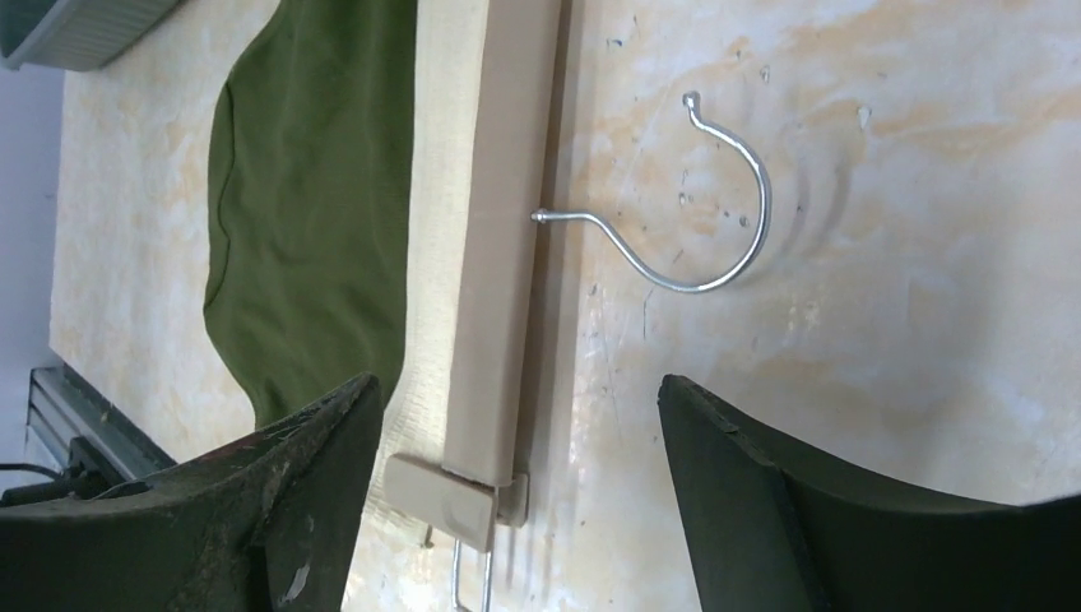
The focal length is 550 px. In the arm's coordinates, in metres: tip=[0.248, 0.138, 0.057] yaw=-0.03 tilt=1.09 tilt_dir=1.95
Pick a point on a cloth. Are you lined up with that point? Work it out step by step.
Cloth: pixel (312, 115)
Spot straight below the gripper: (612, 380)
Error right in the picture ≈ -0.164 m
Error up in the picture ≈ 0.131 m
Picture right, in the arm's axes = (cos(yaw), sin(yaw)) = (cos(-0.03), sin(-0.03)) = (1.000, -0.030)
Picture up, in the arm's axes = (-sin(yaw), cos(yaw)) = (0.030, 1.000)
Move = error right * picture right + error up * picture up = -0.164 * (1.000, -0.030) + 0.131 * (0.030, 1.000) = (-0.160, 0.136) m
New position = tip + move = (0.248, 0.138) + (-0.160, 0.136) = (0.088, 0.274) m
Length of the move = sqrt((-0.160)^2 + 0.136^2) = 0.210 m
Lined up (within 0.02 m)? 0.210 >= 0.02, so no
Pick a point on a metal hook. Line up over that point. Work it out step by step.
Metal hook: pixel (546, 216)
Spot straight below the gripper: (612, 380)
Error right in the picture ≈ -0.021 m
Error up in the picture ≈ 0.057 m
Picture right, in the arm's axes = (cos(yaw), sin(yaw)) = (cos(-0.03), sin(-0.03)) = (1.000, -0.030)
Picture up, in the arm's axes = (-sin(yaw), cos(yaw)) = (0.030, 1.000)
Move = error right * picture right + error up * picture up = -0.021 * (1.000, -0.030) + 0.057 * (0.030, 1.000) = (-0.019, 0.058) m
New position = tip + move = (0.248, 0.138) + (-0.019, 0.058) = (0.229, 0.196) m
Length of the move = sqrt((-0.019)^2 + 0.058^2) = 0.061 m
Lined up before moving (within 0.02 m)? 0.061 >= 0.02, so no
